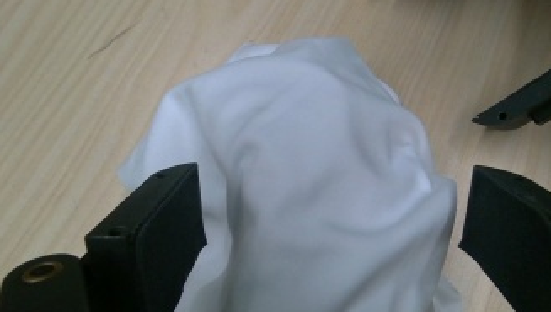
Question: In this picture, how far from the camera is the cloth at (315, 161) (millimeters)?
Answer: 102

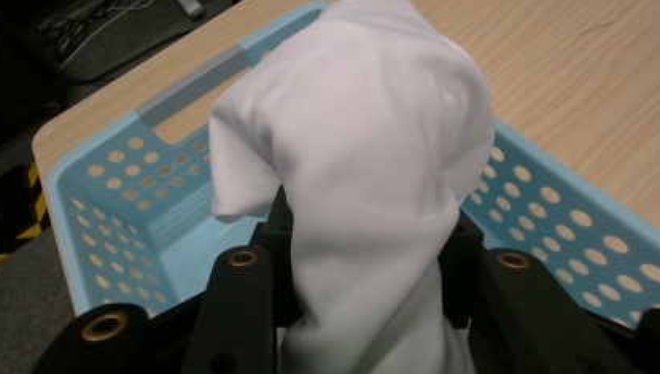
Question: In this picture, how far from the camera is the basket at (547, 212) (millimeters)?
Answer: 164

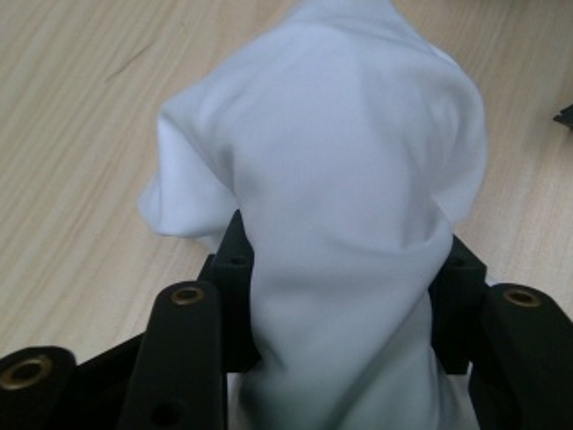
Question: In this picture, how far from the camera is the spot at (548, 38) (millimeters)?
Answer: 159

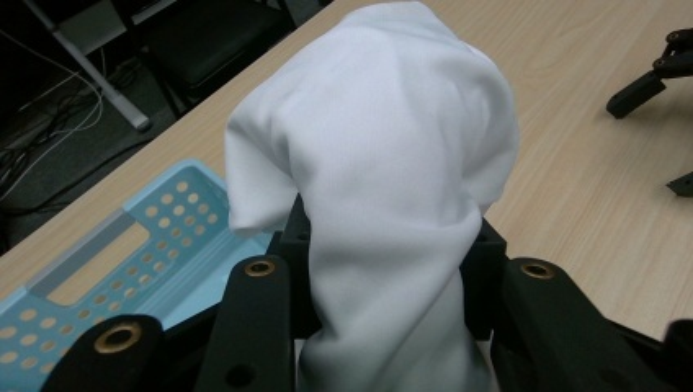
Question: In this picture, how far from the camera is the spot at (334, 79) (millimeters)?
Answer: 76

